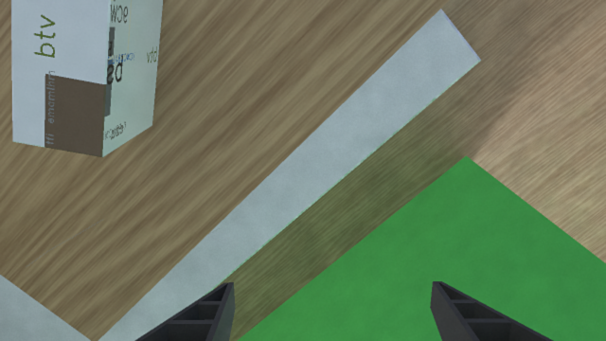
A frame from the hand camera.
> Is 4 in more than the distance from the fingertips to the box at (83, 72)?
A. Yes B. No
B. No
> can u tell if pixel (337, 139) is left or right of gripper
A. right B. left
A. right
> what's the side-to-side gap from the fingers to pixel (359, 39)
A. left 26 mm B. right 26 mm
B. right 26 mm
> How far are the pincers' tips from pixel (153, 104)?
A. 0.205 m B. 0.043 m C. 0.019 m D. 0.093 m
A. 0.205 m
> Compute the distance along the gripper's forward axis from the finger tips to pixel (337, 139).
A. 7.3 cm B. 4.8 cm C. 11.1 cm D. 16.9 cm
D. 16.9 cm
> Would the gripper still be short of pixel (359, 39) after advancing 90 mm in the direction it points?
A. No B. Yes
B. Yes
